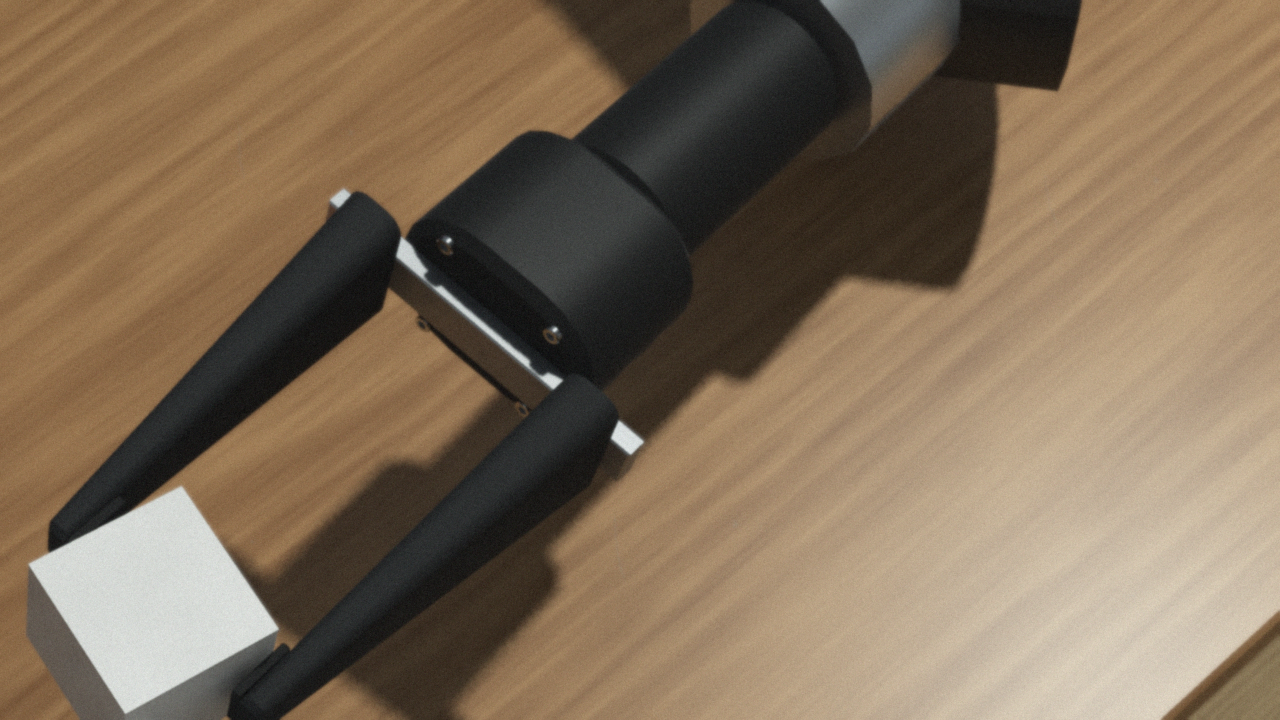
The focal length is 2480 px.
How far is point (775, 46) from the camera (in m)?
0.646
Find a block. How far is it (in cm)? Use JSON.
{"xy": [147, 617], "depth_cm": 53.0}
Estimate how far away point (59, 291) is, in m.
0.745
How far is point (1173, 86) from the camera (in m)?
0.786
